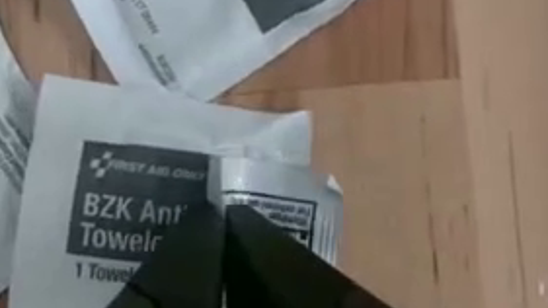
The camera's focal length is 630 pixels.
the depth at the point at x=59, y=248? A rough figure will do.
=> 0.11 m.
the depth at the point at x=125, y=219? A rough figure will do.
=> 0.11 m.
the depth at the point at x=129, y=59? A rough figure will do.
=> 0.11 m.
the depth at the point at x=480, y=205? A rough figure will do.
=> 0.12 m.
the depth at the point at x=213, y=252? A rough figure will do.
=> 0.08 m.
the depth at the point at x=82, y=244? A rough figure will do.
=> 0.11 m.
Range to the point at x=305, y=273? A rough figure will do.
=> 0.08 m.
